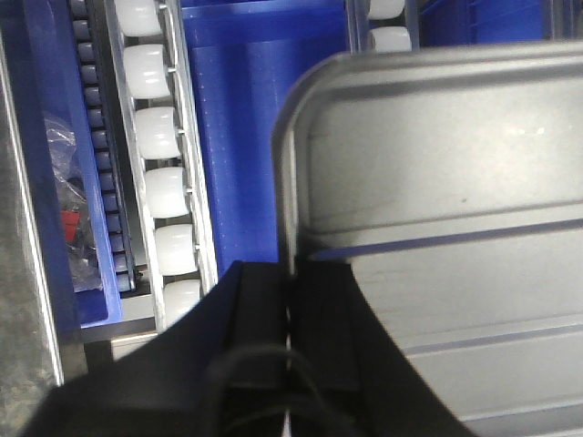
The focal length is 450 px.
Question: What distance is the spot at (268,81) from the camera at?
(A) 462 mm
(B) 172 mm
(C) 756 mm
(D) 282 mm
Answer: C

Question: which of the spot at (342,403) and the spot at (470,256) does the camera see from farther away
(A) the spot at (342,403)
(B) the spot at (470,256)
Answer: B

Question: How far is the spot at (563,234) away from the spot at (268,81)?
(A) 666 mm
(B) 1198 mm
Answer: A

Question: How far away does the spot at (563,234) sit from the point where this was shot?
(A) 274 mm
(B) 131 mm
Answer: B

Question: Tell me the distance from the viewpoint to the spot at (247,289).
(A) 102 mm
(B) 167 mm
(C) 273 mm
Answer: A

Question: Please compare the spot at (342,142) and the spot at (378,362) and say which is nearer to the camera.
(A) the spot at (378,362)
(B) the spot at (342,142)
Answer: A

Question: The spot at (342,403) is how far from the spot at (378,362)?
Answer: 11 mm

